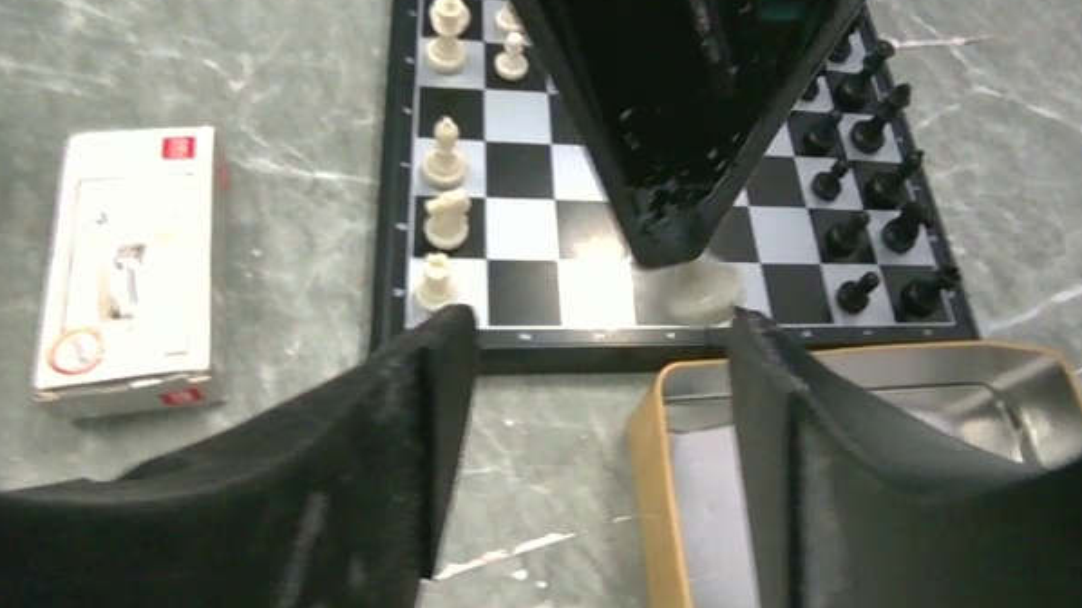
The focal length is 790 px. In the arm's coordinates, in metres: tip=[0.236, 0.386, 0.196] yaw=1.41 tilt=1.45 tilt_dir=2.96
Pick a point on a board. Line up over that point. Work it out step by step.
Board: pixel (567, 304)
Where the gripper would land: (505, 532)
Offset right in the image ~ 0.017 m
Offset up in the image ~ 0.091 m
Image right, in the arm's axes = (cos(yaw), sin(yaw)) = (cos(1.41), sin(1.41)) = (0.160, 0.987)
Image up, in the arm's axes = (-sin(yaw), cos(yaw)) = (-0.987, 0.160)
Move = offset right * image right + offset up * image up = 0.017 * (0.160, 0.987) + 0.091 * (-0.987, 0.160) = (-0.087, 0.031) m
Goal = tip + move = (0.236, 0.386) + (-0.087, 0.031) = (0.149, 0.417) m
Distance to move = sqrt((-0.087)**2 + 0.031**2) = 0.092 m
Lined up before moving (within 0.02 m)? 0.092 >= 0.02, so no
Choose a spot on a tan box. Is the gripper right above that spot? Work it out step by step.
Tan box: pixel (123, 350)
Where the gripper would land: (505, 532)
Offset right in the image ~ -0.140 m
Offset up in the image ~ 0.045 m
Image right, in the arm's axes = (cos(yaw), sin(yaw)) = (cos(1.41), sin(1.41)) = (0.160, 0.987)
Image up, in the arm's axes = (-sin(yaw), cos(yaw)) = (-0.987, 0.160)
Move = offset right * image right + offset up * image up = -0.140 * (0.160, 0.987) + 0.045 * (-0.987, 0.160) = (-0.067, -0.131) m
Goal = tip + move = (0.236, 0.386) + (-0.067, -0.131) = (0.169, 0.255) m
Distance to move = sqrt((-0.067)**2 + (-0.131)**2) = 0.147 m
Lined up (within 0.02 m)? 0.147 >= 0.02, so no
